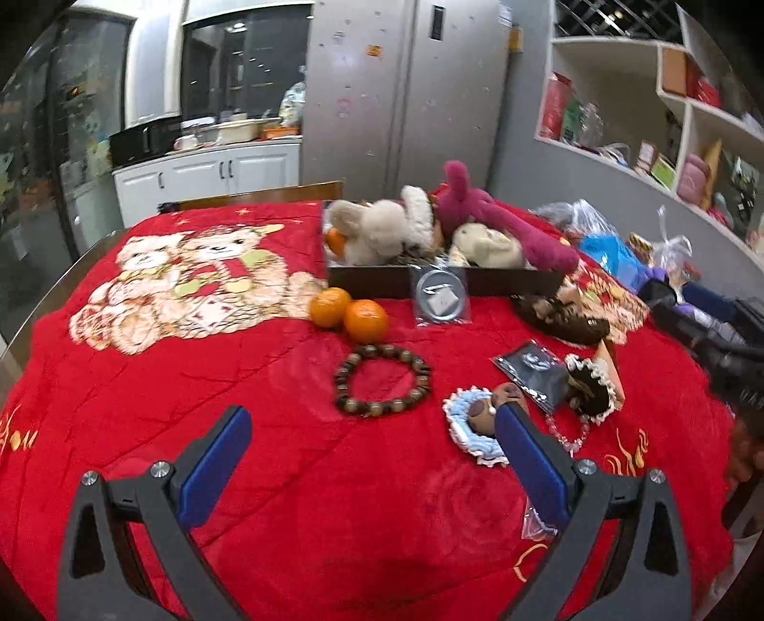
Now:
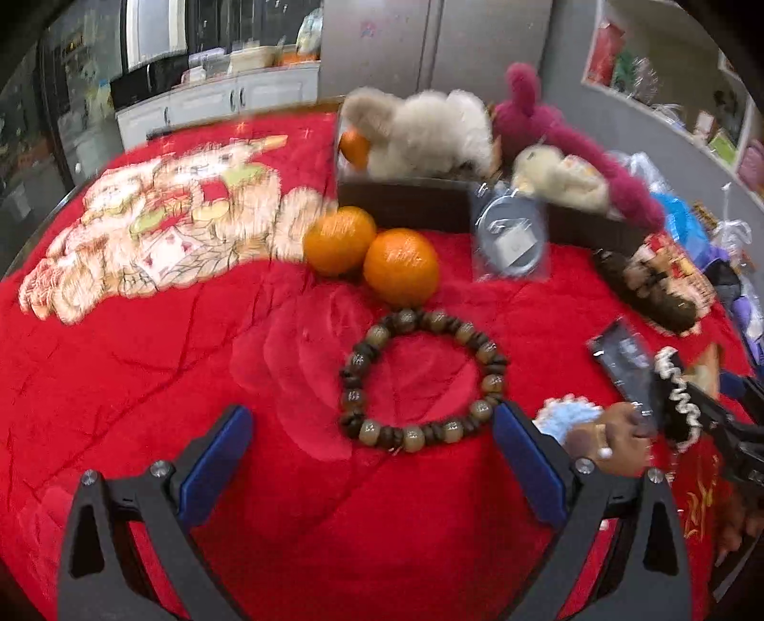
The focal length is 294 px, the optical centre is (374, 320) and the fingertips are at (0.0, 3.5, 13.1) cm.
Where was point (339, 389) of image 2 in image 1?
[333, 385]
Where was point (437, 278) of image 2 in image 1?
[388, 327]
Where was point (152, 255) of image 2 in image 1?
[200, 313]
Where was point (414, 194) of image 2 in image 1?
[374, 277]
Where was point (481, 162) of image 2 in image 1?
[424, 245]
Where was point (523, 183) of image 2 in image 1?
[456, 254]
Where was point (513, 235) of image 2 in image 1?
[441, 295]
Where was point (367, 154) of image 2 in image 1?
[344, 245]
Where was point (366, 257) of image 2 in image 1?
[345, 316]
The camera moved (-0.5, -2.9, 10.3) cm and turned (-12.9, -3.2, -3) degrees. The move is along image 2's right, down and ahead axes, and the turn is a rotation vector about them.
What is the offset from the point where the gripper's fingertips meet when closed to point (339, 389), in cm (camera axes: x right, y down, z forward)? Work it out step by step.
Match in image 1: (333, 385)
Lens distortion: small
Corrected for the turn = (333, 385) rotated by (12.9, 3.2, 3) degrees = (349, 316)
Parallax in y = 316 - 389 = -73 px
Pixels from centre = 316 - 320 = -4 px
Depth = (focal length * move down - pixels from centre * move ahead) / parallax = (294 * (-2.9) - (-4) * 10.3) / (-73) = (-852.6 - (-41.2)) / (-73) = -811.4 / (-73) = 11.1 cm
Right of the camera = (x - centre x) * depth / focal length = (339 - 374) * 11.1 / 294 = -1.3 cm
Down from the camera = (y - centre y) * depth / focal length = (389 - 320) * 11.1 / 294 = 2.6 cm
From the fingertips = (right, down, depth) - fingertips = (-1.3, 2.6, 11.1) - (0.0, 3.5, 13.1) = (-1.3, -0.9, -2.0) cm
Between the fingers? maybe
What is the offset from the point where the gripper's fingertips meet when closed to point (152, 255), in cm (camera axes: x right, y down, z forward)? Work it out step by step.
Match in image 1: (200, 313)
Lens distortion: too large to triangulate
Depth by eye: about 16.0 cm
Right of the camera: about -15.6 cm
Down from the camera: about -4.6 cm
From the fingertips = (right, down, depth) - fingertips = (-15.6, -4.6, 16.0) - (0.0, 3.5, 13.1) = (-15.6, -8.1, 2.9) cm
Between the fingers? no
